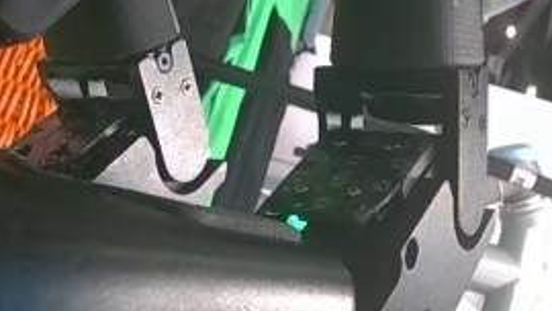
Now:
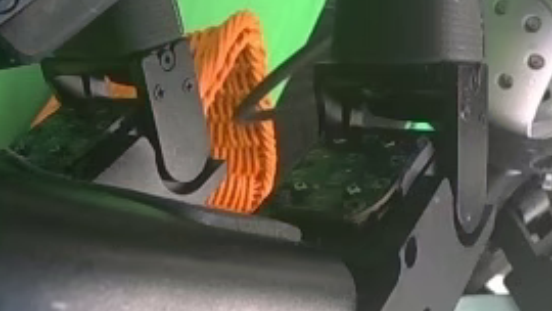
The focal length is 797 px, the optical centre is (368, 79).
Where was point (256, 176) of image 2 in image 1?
out of view
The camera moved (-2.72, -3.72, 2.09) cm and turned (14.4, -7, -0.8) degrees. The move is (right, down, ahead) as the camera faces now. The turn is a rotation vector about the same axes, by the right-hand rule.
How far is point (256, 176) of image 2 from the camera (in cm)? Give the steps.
Same point in image 1: out of view, so can't triangulate
Depth by eye ≈ 52.2 cm
